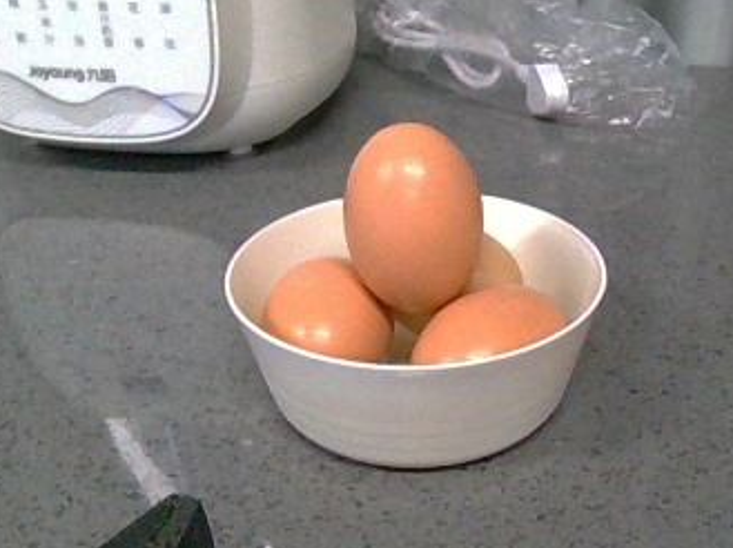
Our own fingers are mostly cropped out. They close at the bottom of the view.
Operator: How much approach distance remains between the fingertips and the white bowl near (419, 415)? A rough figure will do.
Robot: Approx. 12 cm
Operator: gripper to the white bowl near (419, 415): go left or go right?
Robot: Left
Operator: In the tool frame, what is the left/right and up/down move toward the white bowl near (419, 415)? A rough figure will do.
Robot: Left: 3 cm, down: 7 cm
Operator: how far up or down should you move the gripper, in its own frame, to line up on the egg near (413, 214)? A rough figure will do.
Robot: Down: 3 cm
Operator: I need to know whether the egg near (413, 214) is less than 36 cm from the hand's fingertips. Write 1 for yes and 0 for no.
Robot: 1
